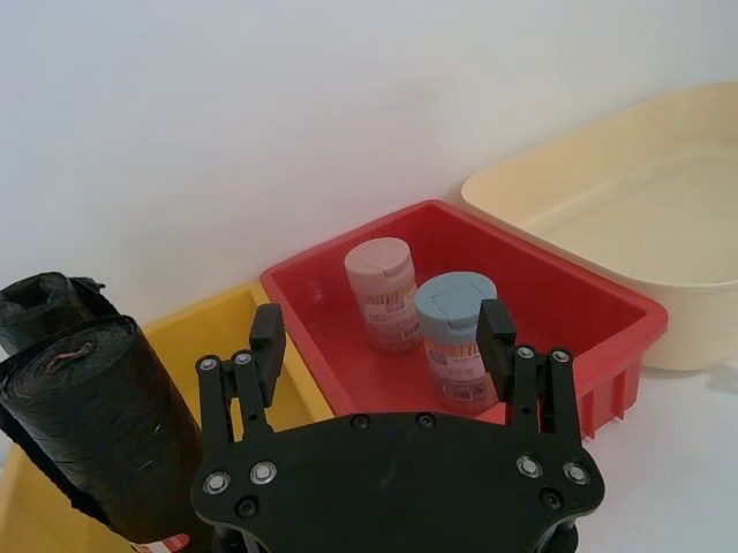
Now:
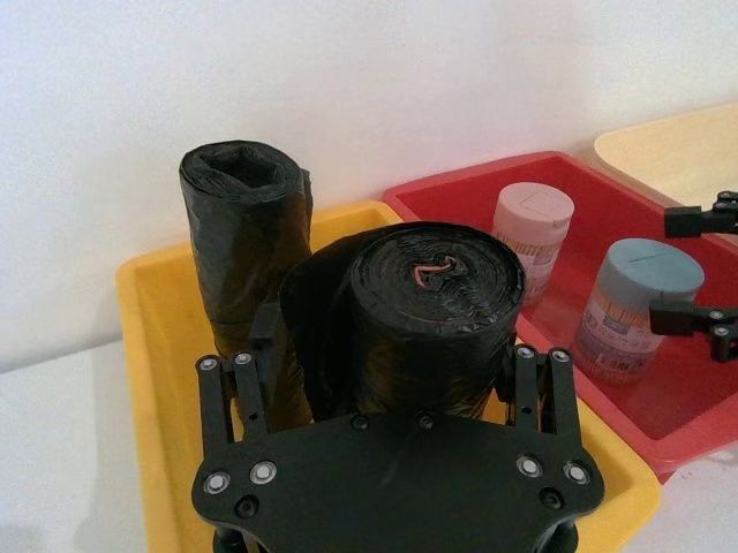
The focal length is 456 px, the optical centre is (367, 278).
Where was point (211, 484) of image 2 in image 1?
on the gripper
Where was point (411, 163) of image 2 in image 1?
[277, 244]
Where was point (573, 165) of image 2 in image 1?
[440, 209]
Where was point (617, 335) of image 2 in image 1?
[443, 367]
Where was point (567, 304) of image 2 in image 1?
hidden
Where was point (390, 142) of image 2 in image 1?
[248, 232]
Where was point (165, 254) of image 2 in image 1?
hidden
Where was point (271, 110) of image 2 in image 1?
[124, 233]
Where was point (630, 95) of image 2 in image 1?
[496, 132]
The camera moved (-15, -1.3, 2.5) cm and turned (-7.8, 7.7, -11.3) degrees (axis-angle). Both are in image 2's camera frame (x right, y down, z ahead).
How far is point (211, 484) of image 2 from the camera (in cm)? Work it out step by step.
Match in image 1: it moves with the camera, so can't triangulate
Depth by eye ~ 10.1 cm
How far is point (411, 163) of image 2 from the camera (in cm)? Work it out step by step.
Match in image 1: (277, 244)
Lens distortion: small
Corrected for the turn = (277, 244) rotated by (7.8, -7.7, 11.3) degrees = (224, 154)
Parallax in x = 224 - 411 = -187 px
Pixels from centre = 224 - 367 = -143 px
Depth = (focal length * move right - pixels from centre * move ahead) / parallax = (456 * (-15) - (-143) * 2.5) / (-187) = (-6840 - (-357.5)) / (-187) = -6482.5 / (-187) = 34.7 cm
